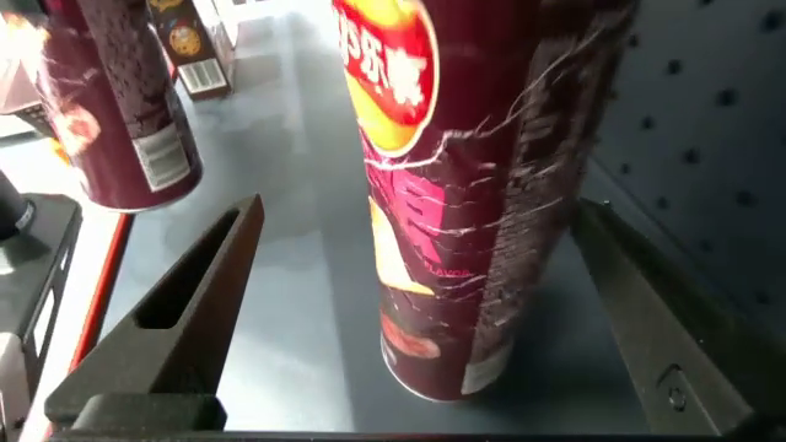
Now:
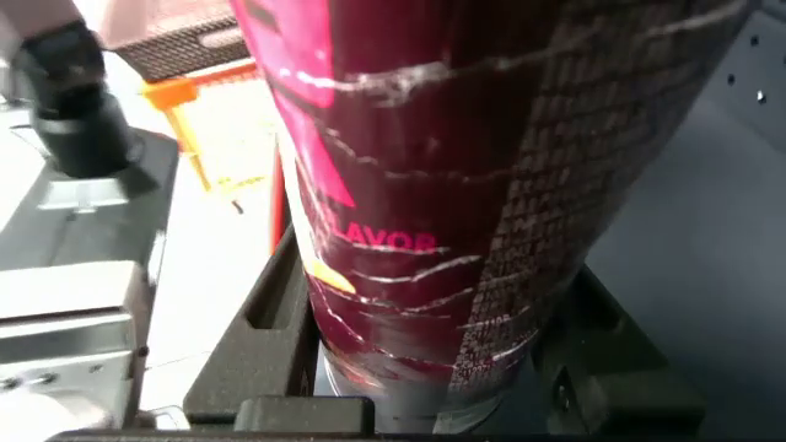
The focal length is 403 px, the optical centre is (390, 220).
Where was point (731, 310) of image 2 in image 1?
hidden
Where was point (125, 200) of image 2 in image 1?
[11, 269]
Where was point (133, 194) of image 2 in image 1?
[19, 262]
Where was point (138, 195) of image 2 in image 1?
[25, 263]
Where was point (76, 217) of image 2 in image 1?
out of view
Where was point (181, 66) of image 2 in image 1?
hidden
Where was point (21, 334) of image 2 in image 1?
out of view
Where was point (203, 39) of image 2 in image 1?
hidden
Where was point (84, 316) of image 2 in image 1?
out of view
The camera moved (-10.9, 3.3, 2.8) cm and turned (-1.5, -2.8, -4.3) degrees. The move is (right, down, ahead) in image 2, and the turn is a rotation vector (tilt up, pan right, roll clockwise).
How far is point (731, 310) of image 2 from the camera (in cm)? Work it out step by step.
Match in image 1: hidden, so can't triangulate
Depth ~ 18.5 cm
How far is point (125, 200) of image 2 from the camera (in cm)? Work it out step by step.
Match in image 1: (11, 269)
Lens distortion: small
Without the rotation = (11, 269) rotated by (1.5, 2.8, 4.3) degrees = (45, 230)
Parallax in x = 45 - 125 = -80 px
Pixels from centre = 45 - 390 = -345 px
Depth = (focal length * move right - pixels from centre * move ahead) / parallax = (403 * (-10.9) - (-345) * 2.8) / (-80) = (-4392.7 - (-966)) / (-80) = -3426.7 / (-80) = 42.8 cm
